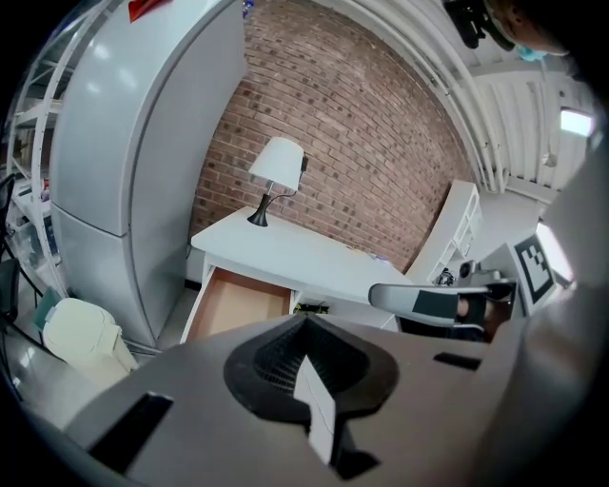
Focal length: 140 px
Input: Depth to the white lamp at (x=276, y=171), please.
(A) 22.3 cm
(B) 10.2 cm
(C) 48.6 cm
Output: (C) 48.6 cm
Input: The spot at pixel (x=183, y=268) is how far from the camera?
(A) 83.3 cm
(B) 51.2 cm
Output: (A) 83.3 cm
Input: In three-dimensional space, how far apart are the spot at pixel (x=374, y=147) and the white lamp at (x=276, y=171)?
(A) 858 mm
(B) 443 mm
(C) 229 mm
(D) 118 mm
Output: (A) 858 mm
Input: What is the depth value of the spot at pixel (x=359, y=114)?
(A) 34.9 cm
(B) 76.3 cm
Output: (B) 76.3 cm
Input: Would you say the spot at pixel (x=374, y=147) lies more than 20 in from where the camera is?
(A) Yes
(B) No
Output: (A) Yes
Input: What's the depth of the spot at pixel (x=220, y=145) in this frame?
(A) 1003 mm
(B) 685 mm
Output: (B) 685 mm
